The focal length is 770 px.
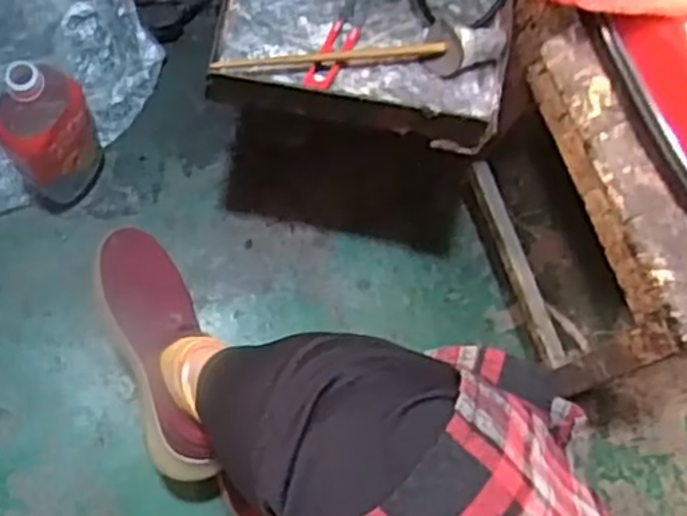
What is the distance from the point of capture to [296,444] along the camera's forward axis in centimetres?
32.5

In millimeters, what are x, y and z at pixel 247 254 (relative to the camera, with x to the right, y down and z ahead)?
(-112, -3, 880)

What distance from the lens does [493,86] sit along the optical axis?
0.673 meters

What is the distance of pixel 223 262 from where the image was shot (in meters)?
0.874

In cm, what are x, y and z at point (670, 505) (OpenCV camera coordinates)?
(33.6, 26.8, 88.4)

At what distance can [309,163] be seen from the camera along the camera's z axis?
0.920 metres

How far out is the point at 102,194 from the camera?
2.842 feet

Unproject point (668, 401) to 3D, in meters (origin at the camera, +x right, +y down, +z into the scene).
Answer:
(0.345, 0.163, 0.926)

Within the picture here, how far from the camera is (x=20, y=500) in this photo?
752mm

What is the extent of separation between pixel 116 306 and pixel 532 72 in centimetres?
40.4

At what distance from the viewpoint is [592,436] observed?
0.894 m

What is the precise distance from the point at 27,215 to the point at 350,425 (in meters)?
0.664

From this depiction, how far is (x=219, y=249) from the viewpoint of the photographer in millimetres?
876

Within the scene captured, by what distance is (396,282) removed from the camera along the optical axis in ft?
2.961

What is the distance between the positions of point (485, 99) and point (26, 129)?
1.345ft
